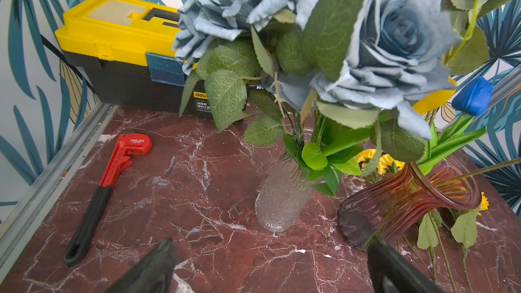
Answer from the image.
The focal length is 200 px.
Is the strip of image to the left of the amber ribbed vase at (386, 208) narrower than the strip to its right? No.
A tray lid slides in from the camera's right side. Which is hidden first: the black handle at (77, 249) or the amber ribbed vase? The amber ribbed vase.
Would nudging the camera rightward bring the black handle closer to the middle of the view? No.
